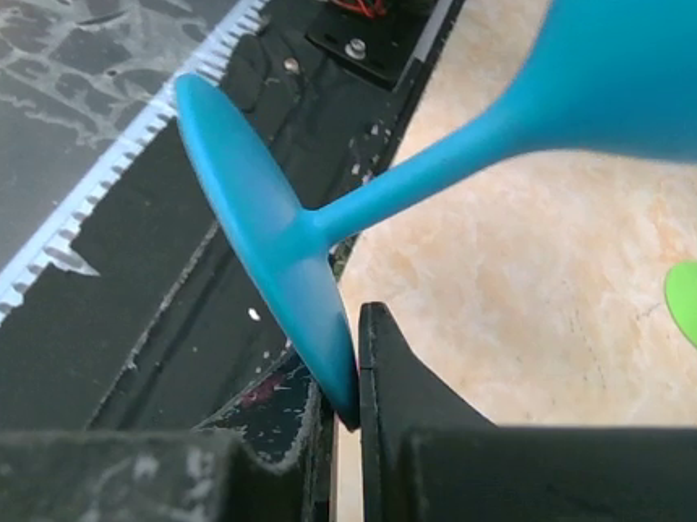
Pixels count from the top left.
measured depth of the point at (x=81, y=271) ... 29 centimeters
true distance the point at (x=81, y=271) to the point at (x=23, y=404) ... 6 centimeters
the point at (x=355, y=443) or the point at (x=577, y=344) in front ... the point at (x=355, y=443)
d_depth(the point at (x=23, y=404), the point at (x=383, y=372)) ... 15 centimeters
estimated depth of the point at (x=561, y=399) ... 34 centimeters
